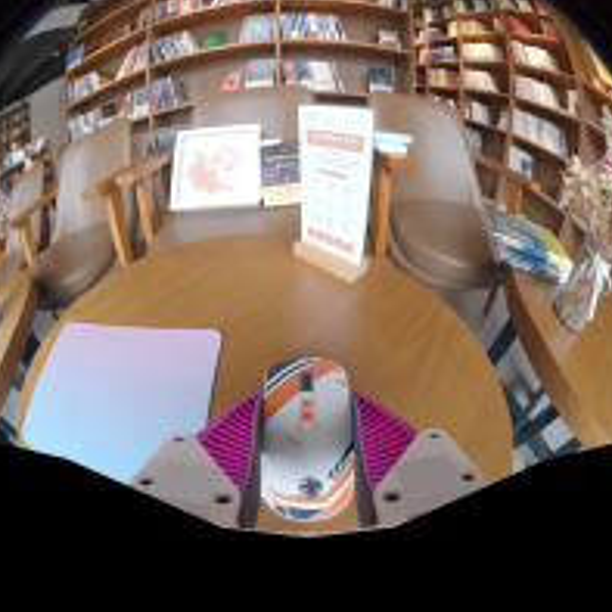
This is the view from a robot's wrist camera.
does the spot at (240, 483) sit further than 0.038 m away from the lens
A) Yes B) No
A
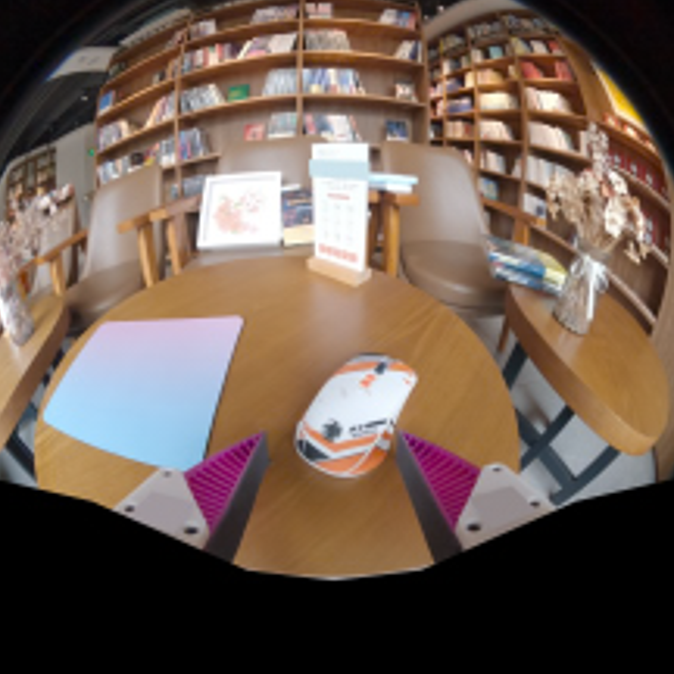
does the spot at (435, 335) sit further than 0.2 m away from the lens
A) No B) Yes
B
